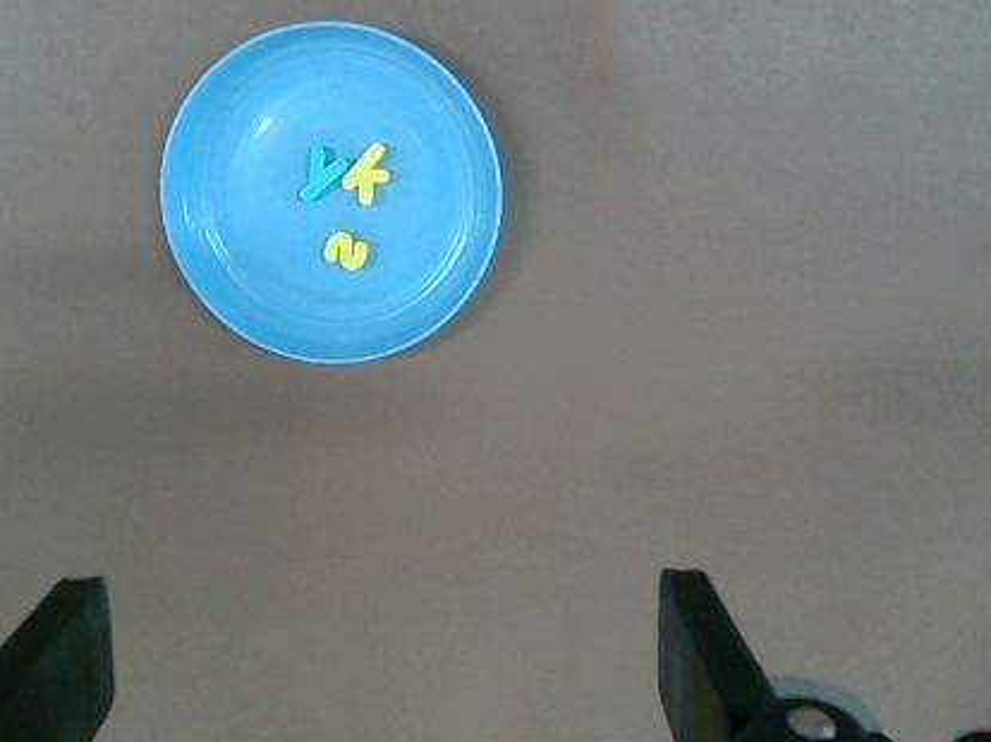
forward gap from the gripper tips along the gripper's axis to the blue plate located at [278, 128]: 391 mm
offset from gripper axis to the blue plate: 90 mm left, then 94 mm up
